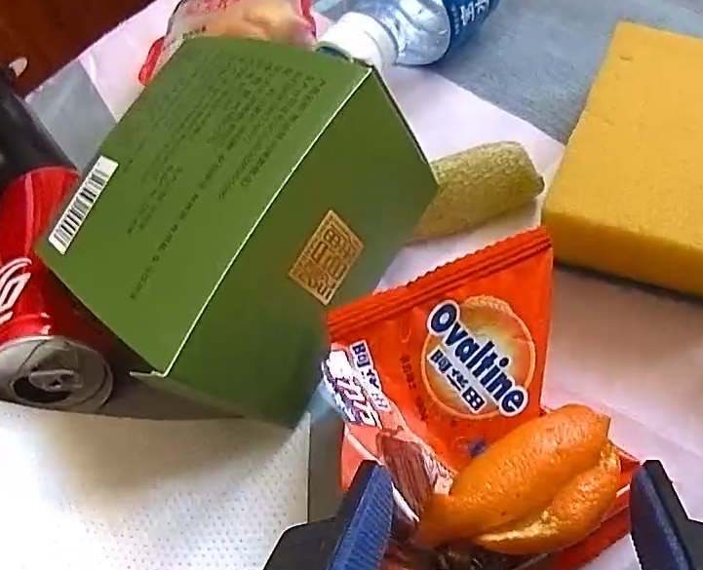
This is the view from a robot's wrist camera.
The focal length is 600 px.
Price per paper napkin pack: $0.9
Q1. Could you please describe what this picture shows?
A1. A gripper's two dark jaws are near a piece of orange peel and an orange Ovaltine packet, with a green box, a red can, a yellow sponge-like block, a clear bottle and other items around them.

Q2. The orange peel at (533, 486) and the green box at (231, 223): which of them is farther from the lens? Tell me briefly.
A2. The green box, I'd say.

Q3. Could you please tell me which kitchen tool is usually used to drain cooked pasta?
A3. A colander

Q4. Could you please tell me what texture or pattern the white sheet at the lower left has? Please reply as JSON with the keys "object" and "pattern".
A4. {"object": "white sheet", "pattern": "small dots"}

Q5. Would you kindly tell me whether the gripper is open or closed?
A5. The gripper is open.

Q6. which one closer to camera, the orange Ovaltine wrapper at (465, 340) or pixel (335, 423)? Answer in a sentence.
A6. I'd say the orange Ovaltine wrapper at (465, 340).

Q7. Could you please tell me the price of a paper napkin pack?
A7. A paper napkin pack costs $0.9.

